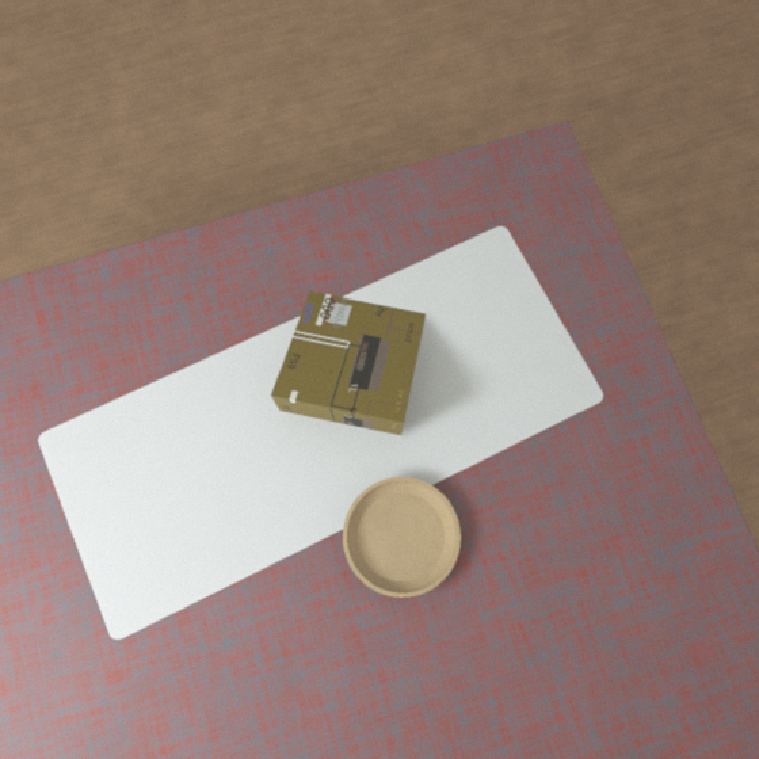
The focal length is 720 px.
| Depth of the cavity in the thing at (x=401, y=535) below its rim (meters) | 0.014 |
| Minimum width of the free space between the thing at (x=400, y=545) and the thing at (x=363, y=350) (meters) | 0.050 |
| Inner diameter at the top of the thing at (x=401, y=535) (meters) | 0.122 |
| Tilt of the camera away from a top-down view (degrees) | 15 |
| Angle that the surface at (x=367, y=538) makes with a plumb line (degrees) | 90 |
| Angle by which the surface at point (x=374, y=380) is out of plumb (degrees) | 64 |
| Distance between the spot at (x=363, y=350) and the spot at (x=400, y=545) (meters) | 0.226 |
